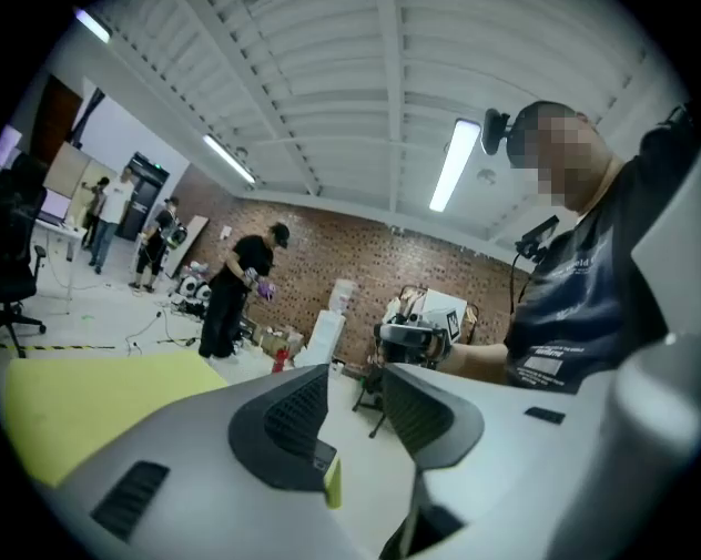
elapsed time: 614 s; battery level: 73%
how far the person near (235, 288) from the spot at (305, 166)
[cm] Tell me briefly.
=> distance from the person near (235, 288) to the spot at (305, 166) is roughly 219cm
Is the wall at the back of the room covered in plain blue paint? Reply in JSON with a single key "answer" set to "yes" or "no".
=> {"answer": "no"}
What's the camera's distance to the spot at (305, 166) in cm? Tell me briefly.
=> The spot at (305, 166) sits 239cm from the camera.
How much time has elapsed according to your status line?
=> The elapsed time is 614 s.
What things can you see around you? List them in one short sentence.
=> I can see several people, a brick wall, ceiling lights, a black office chair, a white desk, a flat yellow item and gripper jaws.
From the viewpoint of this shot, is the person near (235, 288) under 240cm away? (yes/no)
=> Yes
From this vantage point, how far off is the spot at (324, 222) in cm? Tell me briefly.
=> The camera sees the spot at (324, 222) at a depth of 284cm.
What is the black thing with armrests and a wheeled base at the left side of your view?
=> An office chair
